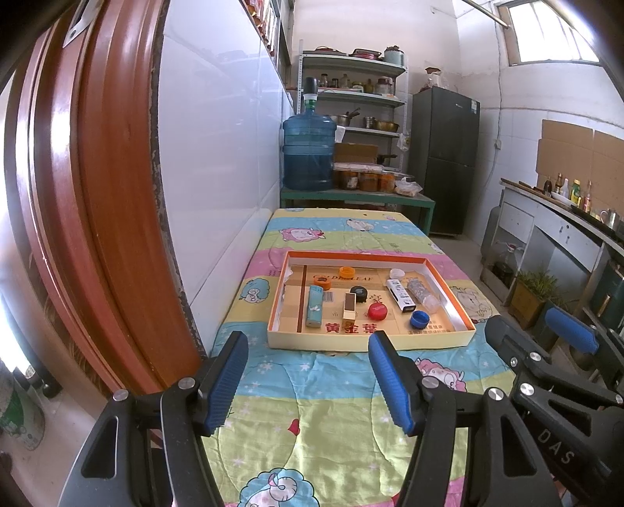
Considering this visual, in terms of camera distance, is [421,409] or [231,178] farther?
[231,178]

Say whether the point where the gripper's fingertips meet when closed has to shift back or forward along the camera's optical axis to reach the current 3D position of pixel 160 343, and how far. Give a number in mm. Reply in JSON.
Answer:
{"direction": "forward", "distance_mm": 62}

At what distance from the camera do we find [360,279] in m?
0.448

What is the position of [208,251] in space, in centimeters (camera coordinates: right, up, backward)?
(-13.7, 2.8, -30.3)

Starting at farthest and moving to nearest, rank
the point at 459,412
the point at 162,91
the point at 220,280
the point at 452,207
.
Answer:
the point at 452,207
the point at 220,280
the point at 162,91
the point at 459,412

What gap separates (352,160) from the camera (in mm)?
1162

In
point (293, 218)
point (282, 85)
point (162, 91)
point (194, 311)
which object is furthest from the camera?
point (282, 85)

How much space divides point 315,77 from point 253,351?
8.386ft

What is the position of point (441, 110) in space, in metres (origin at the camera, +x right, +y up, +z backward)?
(1.157, 1.418, -1.504)

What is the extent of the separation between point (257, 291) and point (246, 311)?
0.057 metres

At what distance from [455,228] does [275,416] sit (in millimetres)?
2516

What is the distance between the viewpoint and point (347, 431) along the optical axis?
204 millimetres

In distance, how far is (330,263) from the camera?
485 mm

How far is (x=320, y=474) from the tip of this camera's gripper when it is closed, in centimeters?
15.5

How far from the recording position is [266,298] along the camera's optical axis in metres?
0.394

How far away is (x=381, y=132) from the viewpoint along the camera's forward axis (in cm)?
184.7

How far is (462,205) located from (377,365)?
8.200 feet

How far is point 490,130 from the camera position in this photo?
59.76 inches

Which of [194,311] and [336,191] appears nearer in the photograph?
[194,311]

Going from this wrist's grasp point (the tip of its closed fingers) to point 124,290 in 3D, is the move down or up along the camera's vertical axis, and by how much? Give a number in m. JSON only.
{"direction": "up", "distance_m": 0.020}

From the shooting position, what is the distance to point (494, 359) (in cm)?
26.6

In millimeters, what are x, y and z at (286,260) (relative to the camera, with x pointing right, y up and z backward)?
(-43, 23, -466)

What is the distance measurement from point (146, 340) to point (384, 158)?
228.7 centimetres

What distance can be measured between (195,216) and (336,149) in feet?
3.567

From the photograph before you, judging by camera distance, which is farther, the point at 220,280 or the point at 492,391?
the point at 220,280

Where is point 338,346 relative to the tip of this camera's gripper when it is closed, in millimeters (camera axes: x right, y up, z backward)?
(38, -59, -163)

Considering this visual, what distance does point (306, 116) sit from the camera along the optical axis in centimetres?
96.4
